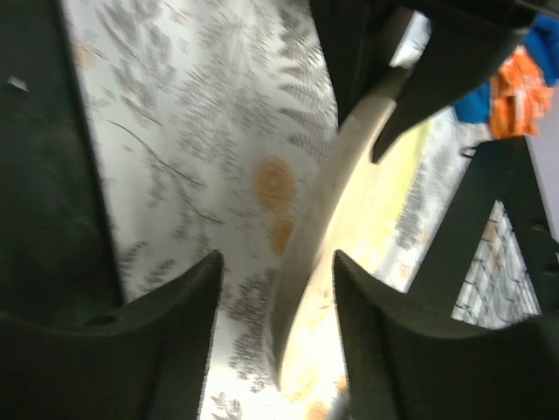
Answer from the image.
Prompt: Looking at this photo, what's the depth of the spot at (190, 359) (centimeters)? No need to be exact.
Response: About 10 centimetres.

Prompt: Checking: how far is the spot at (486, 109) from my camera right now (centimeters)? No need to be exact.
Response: About 46 centimetres.

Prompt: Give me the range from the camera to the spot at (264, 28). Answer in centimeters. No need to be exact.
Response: About 25 centimetres.

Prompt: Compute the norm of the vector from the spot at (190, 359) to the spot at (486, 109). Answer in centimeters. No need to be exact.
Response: About 50 centimetres.

